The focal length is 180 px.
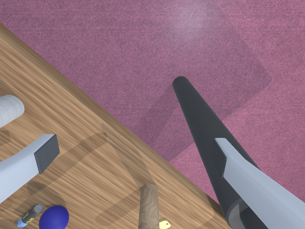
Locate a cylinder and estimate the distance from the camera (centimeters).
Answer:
(149,207), 22.5 centimeters

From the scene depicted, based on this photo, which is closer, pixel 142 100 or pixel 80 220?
pixel 80 220

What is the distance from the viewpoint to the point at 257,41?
87.2cm

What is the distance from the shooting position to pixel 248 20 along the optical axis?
0.834m

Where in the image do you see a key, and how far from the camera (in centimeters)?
[164,224], 29.5 centimeters

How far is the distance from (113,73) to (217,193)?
79.2cm

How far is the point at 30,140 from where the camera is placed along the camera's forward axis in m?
0.231

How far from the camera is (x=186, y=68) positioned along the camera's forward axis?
0.925 metres

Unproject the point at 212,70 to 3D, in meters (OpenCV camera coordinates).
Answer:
(0.315, -0.232, 0.929)

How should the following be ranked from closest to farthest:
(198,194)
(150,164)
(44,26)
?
(150,164)
(198,194)
(44,26)

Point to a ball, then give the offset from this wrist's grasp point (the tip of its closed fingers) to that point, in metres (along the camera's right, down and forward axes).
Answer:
[54,218], offset (-0.128, 0.129, 0.146)

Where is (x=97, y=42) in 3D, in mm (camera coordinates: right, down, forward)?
(-272, -357, 872)

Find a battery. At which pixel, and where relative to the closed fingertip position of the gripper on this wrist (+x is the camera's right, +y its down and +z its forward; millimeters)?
(30, 215), offset (-176, 136, 165)

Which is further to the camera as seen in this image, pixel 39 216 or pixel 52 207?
pixel 39 216

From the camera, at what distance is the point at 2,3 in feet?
2.643

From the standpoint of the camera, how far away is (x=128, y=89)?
38.22 inches

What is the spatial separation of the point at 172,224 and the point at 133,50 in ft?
2.582

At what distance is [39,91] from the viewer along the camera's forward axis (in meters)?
0.204

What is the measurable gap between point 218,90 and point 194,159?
477 mm

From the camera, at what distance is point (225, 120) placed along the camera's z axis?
1.050 m

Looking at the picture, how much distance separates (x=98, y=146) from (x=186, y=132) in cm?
89.5
